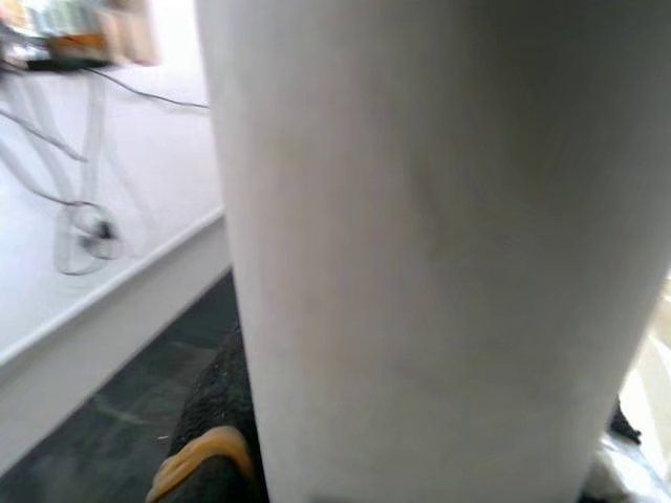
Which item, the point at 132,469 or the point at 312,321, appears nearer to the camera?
the point at 312,321

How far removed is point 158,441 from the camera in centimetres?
23.5

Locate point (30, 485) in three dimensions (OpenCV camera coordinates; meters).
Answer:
(-0.154, 0.121, 0.216)

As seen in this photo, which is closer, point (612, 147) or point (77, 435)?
point (612, 147)

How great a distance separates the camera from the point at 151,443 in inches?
9.21

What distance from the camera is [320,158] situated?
49mm

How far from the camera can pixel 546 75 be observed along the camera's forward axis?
4.1cm

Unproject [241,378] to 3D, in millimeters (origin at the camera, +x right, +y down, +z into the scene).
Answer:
(-16, 22, 71)

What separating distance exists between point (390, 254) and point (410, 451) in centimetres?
3.0

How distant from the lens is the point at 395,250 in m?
0.050

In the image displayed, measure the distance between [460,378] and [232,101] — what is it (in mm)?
45

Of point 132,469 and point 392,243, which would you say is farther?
point 132,469

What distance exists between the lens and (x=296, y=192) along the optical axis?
52 millimetres

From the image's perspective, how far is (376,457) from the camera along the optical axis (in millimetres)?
61

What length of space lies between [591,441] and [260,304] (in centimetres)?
5.3

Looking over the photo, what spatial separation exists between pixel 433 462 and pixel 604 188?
0.043 m

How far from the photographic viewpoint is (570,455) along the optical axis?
6.1cm

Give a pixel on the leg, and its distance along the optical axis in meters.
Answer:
[419, 240], 0.049 meters
